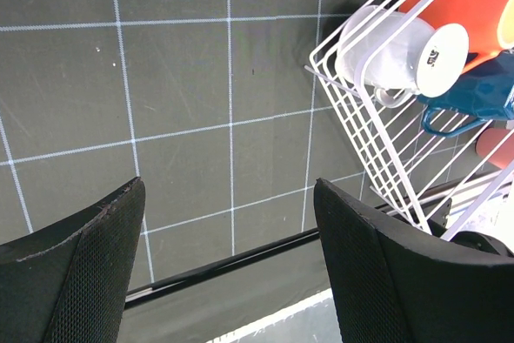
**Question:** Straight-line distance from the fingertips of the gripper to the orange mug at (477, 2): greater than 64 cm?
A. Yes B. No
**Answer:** B

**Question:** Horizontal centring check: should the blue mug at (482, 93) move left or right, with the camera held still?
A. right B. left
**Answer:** B

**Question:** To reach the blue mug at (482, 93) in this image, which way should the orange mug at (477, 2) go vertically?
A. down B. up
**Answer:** A

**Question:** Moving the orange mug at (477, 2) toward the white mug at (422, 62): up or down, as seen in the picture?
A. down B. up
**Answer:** A

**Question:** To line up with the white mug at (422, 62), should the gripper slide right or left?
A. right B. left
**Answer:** A

